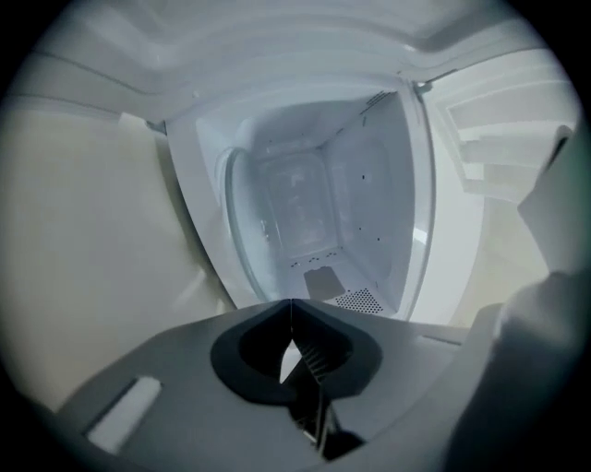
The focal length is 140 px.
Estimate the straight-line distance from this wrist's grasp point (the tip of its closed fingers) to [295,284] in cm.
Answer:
20.6

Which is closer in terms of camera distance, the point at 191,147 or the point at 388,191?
the point at 191,147

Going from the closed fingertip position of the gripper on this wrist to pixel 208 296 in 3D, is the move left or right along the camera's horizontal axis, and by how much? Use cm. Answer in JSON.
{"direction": "left", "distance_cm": 9.4}

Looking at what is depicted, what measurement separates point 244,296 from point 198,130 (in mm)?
152

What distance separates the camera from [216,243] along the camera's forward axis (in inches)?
4.28

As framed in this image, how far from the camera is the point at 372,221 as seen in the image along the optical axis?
225mm

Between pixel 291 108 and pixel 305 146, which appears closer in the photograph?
pixel 291 108

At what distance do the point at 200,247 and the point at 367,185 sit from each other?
0.243m

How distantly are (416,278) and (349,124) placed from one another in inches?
9.32

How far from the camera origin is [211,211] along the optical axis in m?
0.100

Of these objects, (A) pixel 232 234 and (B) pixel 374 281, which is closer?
(A) pixel 232 234

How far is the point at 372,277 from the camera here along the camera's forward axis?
0.775ft

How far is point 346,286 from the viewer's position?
0.258 meters

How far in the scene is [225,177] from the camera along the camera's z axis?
113 mm

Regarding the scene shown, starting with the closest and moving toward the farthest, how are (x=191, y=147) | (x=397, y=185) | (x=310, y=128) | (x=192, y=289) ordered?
1. (x=191, y=147)
2. (x=192, y=289)
3. (x=397, y=185)
4. (x=310, y=128)

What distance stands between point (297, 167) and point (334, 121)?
17.2 centimetres

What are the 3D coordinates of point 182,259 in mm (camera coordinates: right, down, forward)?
(-96, 22, 100)

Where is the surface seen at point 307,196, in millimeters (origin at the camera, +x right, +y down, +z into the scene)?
(35, -98, 353)

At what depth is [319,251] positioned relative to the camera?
0.407 metres

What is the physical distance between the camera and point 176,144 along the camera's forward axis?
0.077 metres

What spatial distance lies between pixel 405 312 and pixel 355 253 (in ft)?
0.528

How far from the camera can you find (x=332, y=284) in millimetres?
274

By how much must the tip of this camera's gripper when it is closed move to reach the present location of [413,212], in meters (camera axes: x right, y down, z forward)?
(0.114, -0.076, 0.007)

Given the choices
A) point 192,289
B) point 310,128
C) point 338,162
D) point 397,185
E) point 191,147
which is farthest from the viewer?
point 338,162

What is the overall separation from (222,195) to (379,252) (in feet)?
0.801

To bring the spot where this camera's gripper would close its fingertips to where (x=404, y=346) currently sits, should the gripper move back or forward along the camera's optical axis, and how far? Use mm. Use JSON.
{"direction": "back", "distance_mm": 69}

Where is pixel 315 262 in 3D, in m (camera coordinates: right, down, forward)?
(0.055, 0.074, 0.360)
